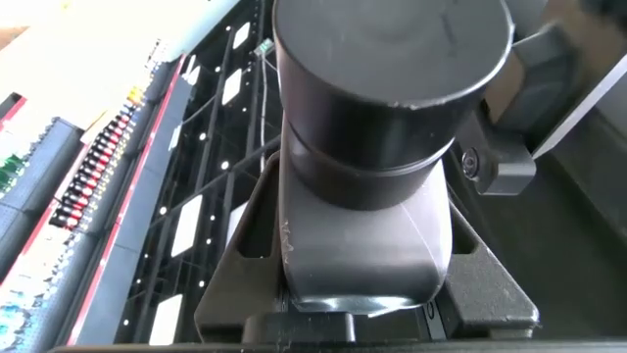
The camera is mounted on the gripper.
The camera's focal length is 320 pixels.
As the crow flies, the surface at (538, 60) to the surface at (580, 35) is 0.8in.
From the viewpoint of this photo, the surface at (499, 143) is 7.1in away.
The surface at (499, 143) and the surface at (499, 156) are 0.4in apart.
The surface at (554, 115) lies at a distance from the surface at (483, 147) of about 1.5in.
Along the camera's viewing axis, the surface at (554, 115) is 6.7in out.
